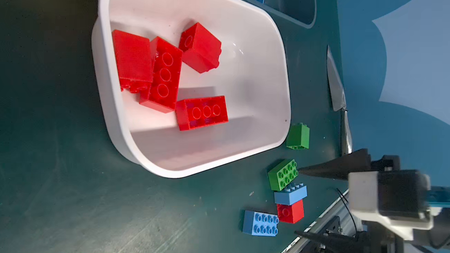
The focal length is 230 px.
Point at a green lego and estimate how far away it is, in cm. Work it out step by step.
Position in the image: (300, 132)
Edge pixels: (297, 149), (298, 124)
Size in pixels = sqrt((298 - 297)^2 + (149 - 124)^2) = 25 px
Actual size ≈ 4.4 cm
Depth = focal length * actual size / size in pixels = 230 * 4.4 / 25 = 40.5 cm
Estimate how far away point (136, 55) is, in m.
0.21
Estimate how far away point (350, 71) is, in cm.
70.8
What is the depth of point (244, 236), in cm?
35.4
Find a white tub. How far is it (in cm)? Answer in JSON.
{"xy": [152, 2], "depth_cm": 22.0}
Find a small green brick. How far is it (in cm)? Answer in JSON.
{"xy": [281, 175], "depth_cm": 39.9}
